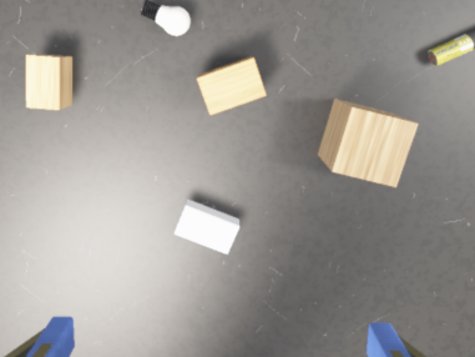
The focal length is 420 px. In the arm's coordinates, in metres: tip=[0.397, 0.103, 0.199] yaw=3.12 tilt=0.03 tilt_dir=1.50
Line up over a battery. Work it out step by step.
Battery: at (463, 44)
Spot straight below the gripper: (223, 136)
Gap right in the image ≈ 0.191 m
Gap up in the image ≈ 0.083 m
Image right, in the arm's axes = (cos(yaw), sin(yaw)) = (cos(3.12), sin(3.12)) = (-1.000, 0.022)
Image up, in the arm's axes = (-sin(yaw), cos(yaw)) = (-0.022, -1.000)
Move = gap right × image right + gap up × image up = 0.191 × (-1.000, 0.022) + 0.083 × (-0.022, -1.000) = (-0.193, -0.079) m
New position = tip + move = (0.397, 0.103) + (-0.193, -0.079) = (0.204, 0.024) m
Distance to move = √((-0.193)² + (-0.079)²) = 0.209 m
Lined up already (within 0.02 m)? 0.209 ≥ 0.02, so no
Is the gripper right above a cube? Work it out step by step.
Cube: at (367, 142)
Spot straight below the gripper: (223, 136)
Gap right in the image ≈ 0.108 m
Gap up in the image ≈ 0.008 m
Image right, in the arm's axes = (cos(yaw), sin(yaw)) = (cos(3.12), sin(3.12)) = (-1.000, 0.022)
Image up, in the arm's axes = (-sin(yaw), cos(yaw)) = (-0.022, -1.000)
Move = gap right × image right + gap up × image up = 0.108 × (-1.000, 0.022) + 0.008 × (-0.022, -1.000) = (-0.108, -0.006) m
New position = tip + move = (0.397, 0.103) + (-0.108, -0.006) = (0.289, 0.097) m
Distance to move = √((-0.108)² + (-0.006)²) = 0.108 m
Lined up (within 0.02 m)? 0.108 ≥ 0.02, so no
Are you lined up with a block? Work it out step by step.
Block: at (231, 85)
Spot straight below the gripper: (223, 136)
Gap right in the image ≈ 0.005 m
Gap up in the image ≈ 0.048 m
Image right, in the arm's axes = (cos(yaw), sin(yaw)) = (cos(3.12), sin(3.12)) = (-1.000, 0.022)
Image up, in the arm's axes = (-sin(yaw), cos(yaw)) = (-0.022, -1.000)
Move = gap right × image right + gap up × image up = 0.005 × (-1.000, 0.022) + 0.048 × (-0.022, -1.000) = (-0.006, -0.048) m
New position = tip + move = (0.397, 0.103) + (-0.006, -0.048) = (0.391, 0.055) m
Distance to move = √((-0.006)² + (-0.048)²) = 0.048 m
Lined up (within 0.02 m)? 0.048 ≥ 0.02, so no
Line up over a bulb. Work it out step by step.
Bulb: at (167, 16)
Spot straight below the gripper: (223, 136)
Gap right in the image ≈ -0.046 m
Gap up in the image ≈ 0.100 m
Image right, in the arm's axes = (cos(yaw), sin(yaw)) = (cos(3.12), sin(3.12)) = (-1.000, 0.022)
Image up, in the arm's axes = (-sin(yaw), cos(yaw)) = (-0.022, -1.000)
Move = gap right × image right + gap up × image up = -0.046 × (-1.000, 0.022) + 0.100 × (-0.022, -1.000) = (0.044, -0.101) m
New position = tip + move = (0.397, 0.103) + (0.044, -0.101) = (0.441, 0.002) m
Distance to move = √(0.044² + (-0.101)²) = 0.110 m
Lined up already (within 0.02 m)? 0.110 ≥ 0.02, so no
